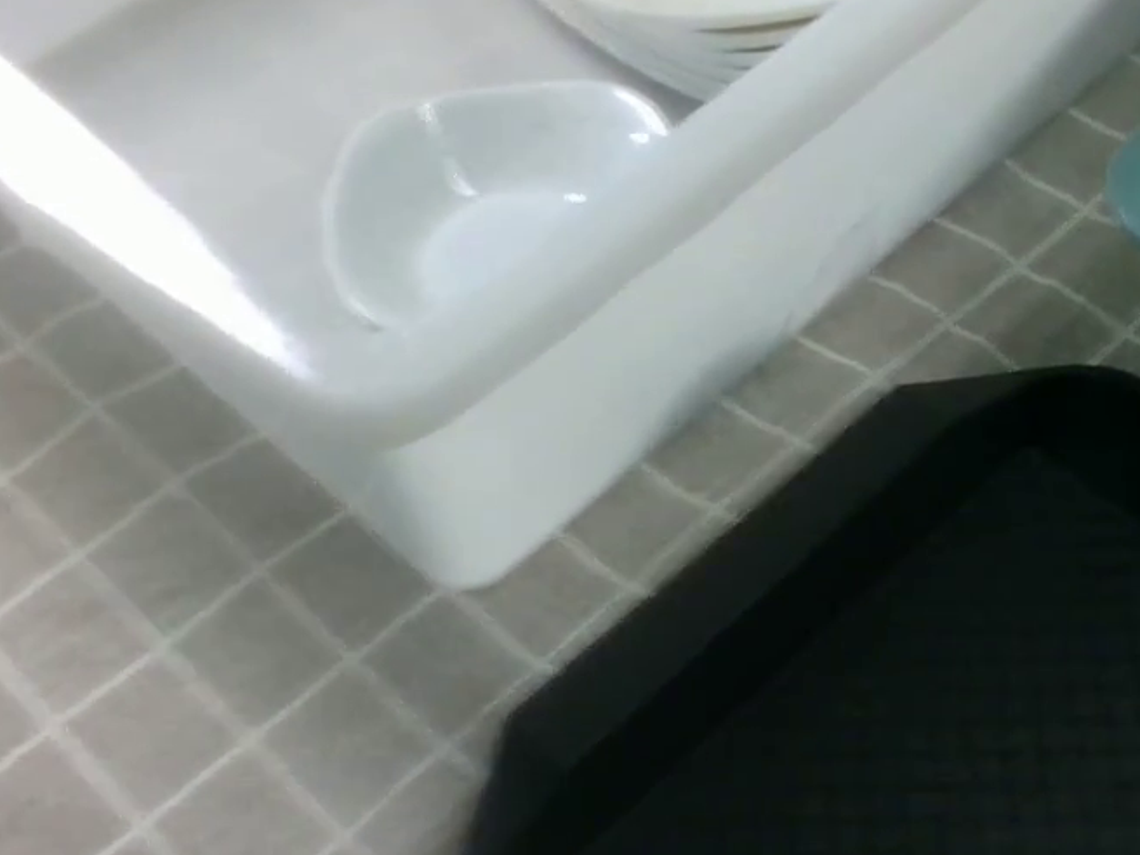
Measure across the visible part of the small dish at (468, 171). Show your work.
Real size ≈ 12.6 cm
Edge pixels: (325, 256), (631, 92)
Size in the image = √((631 − 325)² + (256 − 92)²) = 347 px
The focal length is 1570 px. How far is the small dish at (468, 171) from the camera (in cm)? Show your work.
Depth = focal length × real size / size in the image = 1570 × 12.6 / 347 = 57.0 cm
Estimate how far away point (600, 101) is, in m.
0.574
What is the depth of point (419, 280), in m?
0.560
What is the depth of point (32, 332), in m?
0.575
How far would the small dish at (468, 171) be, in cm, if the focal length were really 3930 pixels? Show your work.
Depth = focal length × real size / size in the image = 3930 × 12.6 / 347 = 142.7 cm
